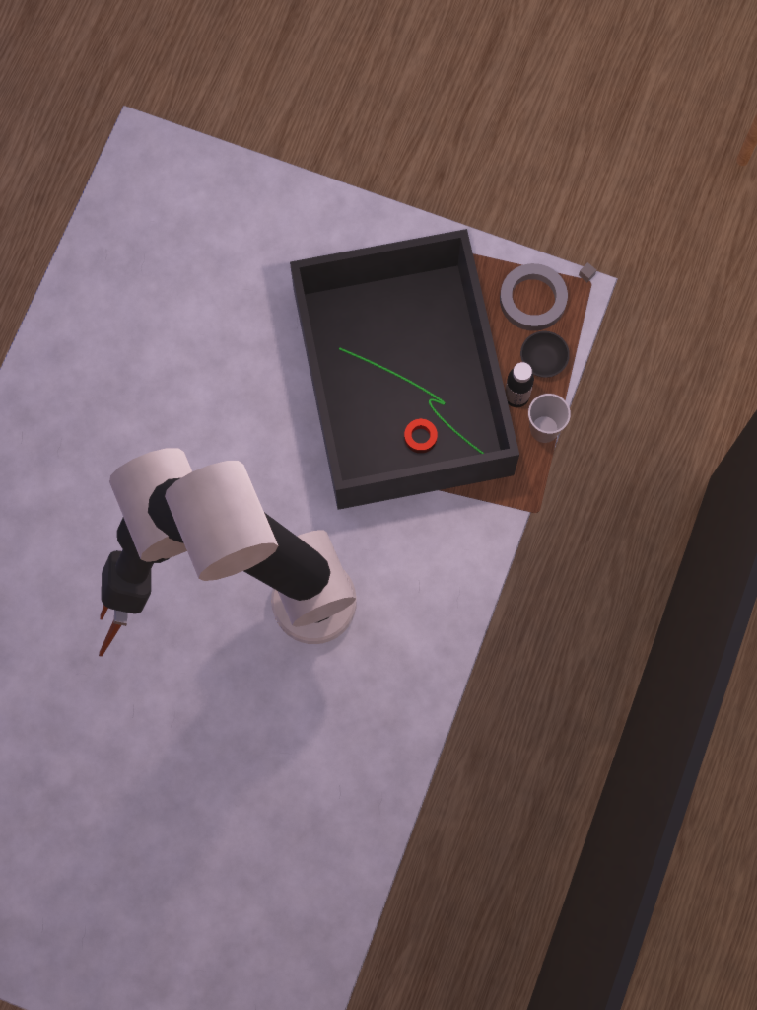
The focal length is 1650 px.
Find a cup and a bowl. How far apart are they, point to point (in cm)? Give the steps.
Cup: at (548, 416), depth: about 278.2 cm
Bowl: at (545, 353), depth: about 281.4 cm
Offset across the image: about 10.9 cm
Depth offset = 281.4 - 278.2 = 3.2 cm
Straight-line distance = sqrt(offset across the image^2 + depth offset^2) = sqrt(10.9^2 + 3.2^2) = 11.4 cm
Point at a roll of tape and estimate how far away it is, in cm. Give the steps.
Pixel: (535, 274)
Opposite edges: (500, 290), (566, 303)
Apparent span = sqrt((566 - 500)^2 + (303 - 290)^2) = 67 px
Physical span: about 11.4 cm
Distance from the camera = focal length * physical span / apparent span = 1650 * 11.4 / 67 = 280.7 cm
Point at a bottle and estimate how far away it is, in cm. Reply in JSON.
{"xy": [519, 385], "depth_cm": 269.9}
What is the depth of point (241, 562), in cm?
203.9
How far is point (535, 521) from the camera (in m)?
3.623
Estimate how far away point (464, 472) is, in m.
2.684
